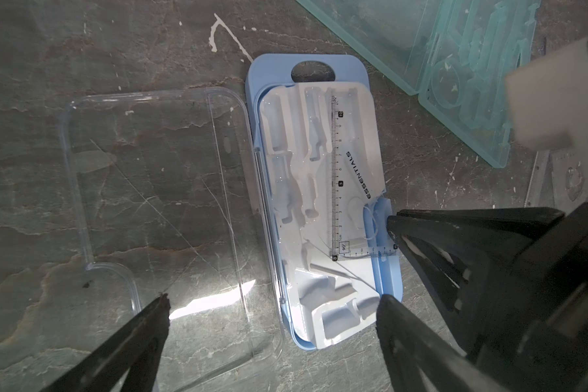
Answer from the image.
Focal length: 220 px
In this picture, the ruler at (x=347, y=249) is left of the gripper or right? Right
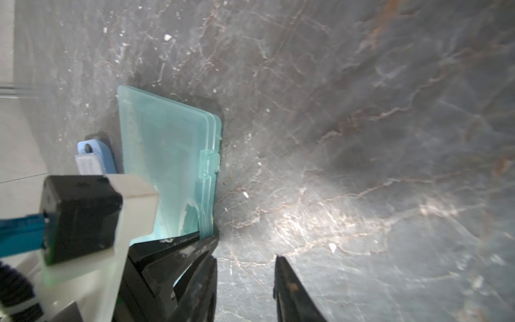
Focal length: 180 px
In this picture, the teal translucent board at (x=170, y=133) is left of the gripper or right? Left
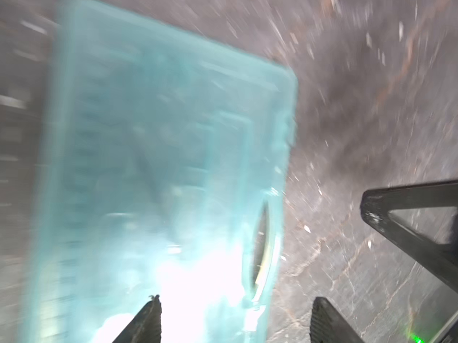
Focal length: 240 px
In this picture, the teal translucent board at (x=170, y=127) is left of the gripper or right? Left
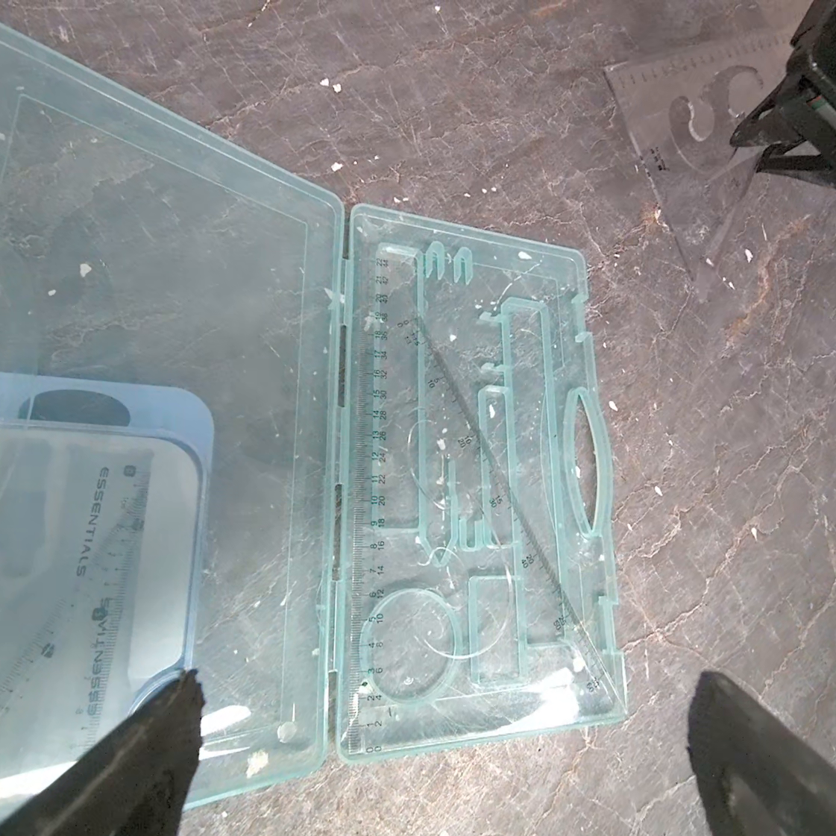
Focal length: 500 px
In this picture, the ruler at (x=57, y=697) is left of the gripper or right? Left
